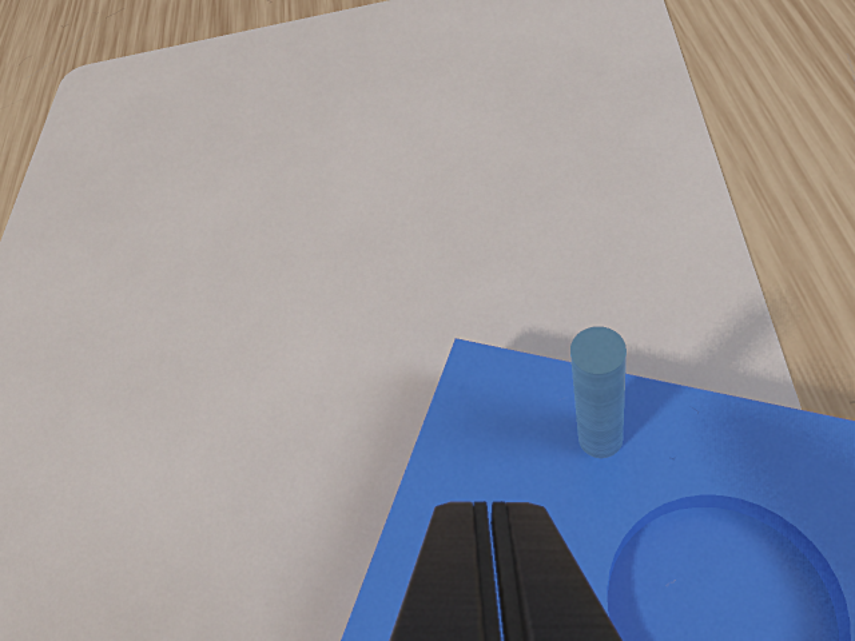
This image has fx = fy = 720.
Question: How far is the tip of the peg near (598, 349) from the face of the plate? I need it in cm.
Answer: 4 cm.

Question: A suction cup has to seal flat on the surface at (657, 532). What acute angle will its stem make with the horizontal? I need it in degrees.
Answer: 90 deg.

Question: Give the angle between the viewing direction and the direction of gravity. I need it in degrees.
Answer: 34 deg.

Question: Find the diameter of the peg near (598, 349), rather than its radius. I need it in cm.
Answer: 1 cm.

